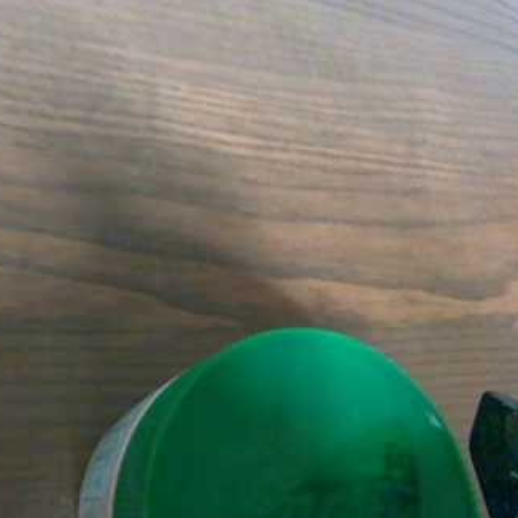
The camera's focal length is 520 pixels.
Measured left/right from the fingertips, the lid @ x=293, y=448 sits 1.5 centimetres to the right.
